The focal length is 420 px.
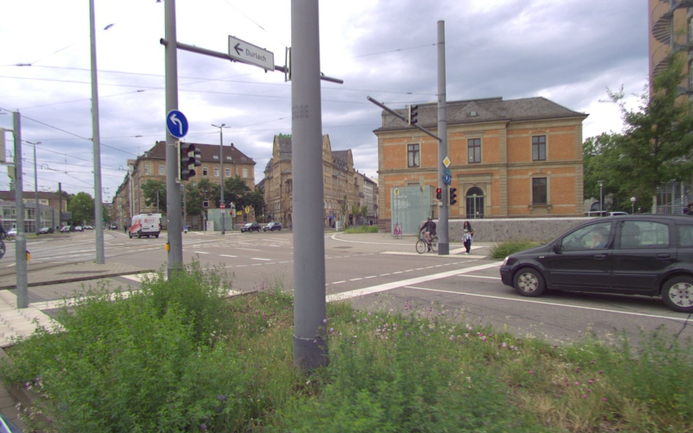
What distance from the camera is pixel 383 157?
149ft

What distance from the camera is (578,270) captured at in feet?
24.0

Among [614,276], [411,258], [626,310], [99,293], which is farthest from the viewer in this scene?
[411,258]

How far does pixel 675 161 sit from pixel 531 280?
28.5 ft

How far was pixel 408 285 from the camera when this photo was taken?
958cm

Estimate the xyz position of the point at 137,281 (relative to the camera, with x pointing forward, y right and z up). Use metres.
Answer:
(10.49, -5.32, -1.61)

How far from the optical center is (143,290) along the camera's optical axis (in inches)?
350

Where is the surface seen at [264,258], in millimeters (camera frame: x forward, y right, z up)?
(19130, -3770, -1909)

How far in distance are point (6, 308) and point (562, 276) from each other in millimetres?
10018

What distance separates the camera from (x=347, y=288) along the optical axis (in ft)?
30.0

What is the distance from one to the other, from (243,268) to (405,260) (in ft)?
22.4

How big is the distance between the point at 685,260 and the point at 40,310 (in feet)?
34.6

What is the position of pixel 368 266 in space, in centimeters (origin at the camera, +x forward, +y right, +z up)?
(1487, 80, -173)

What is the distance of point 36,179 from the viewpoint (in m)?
64.3

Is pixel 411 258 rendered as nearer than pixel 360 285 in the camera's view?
No

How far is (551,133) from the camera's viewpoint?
41399mm

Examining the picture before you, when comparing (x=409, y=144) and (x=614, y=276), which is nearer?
(x=614, y=276)

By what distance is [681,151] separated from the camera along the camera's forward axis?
13397 millimetres

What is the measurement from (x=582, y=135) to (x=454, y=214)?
13.9 m

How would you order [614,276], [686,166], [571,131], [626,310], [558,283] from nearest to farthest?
[626,310] < [614,276] < [558,283] < [686,166] < [571,131]

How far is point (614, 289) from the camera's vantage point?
6.95 meters

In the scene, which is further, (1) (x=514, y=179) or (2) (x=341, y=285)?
(1) (x=514, y=179)

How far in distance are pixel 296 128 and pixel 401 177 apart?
41987 mm
